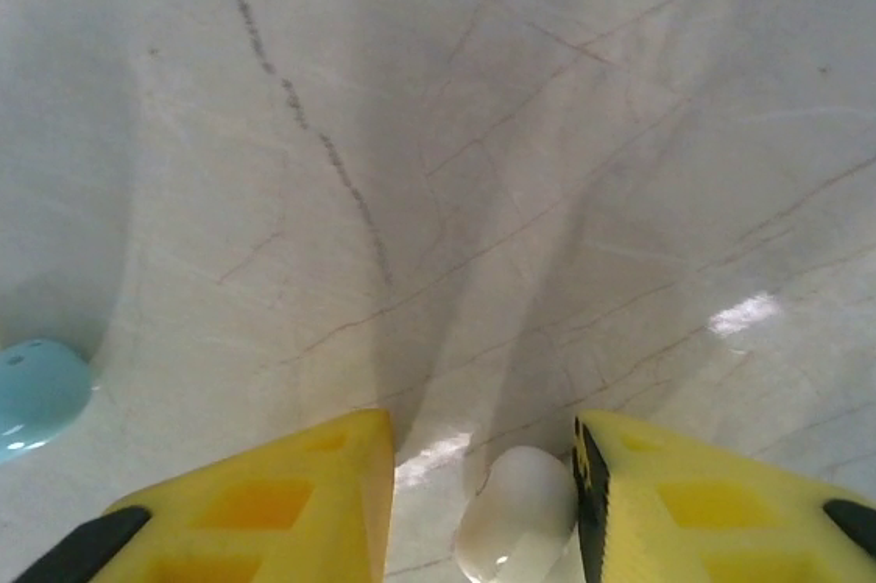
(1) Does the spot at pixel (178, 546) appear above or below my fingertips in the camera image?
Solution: below
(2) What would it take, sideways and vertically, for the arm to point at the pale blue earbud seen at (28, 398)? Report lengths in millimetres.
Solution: left: 62 / up: 13
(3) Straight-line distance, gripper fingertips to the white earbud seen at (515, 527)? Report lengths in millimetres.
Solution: 13
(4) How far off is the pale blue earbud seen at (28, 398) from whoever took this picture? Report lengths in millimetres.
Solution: 83
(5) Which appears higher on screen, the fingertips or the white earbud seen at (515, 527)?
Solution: the fingertips
